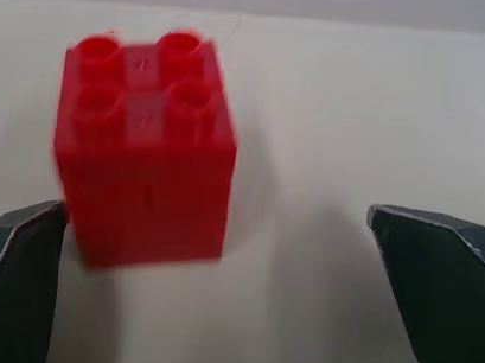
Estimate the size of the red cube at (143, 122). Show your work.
Actual size ≈ 4.8 cm
Opposite edges: (137, 44), (155, 261)
Size in the image = √((155 - 137)² + (261 - 44)²) = 218 px
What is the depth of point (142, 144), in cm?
8.4
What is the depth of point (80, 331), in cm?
9.5
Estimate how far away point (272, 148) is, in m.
0.128
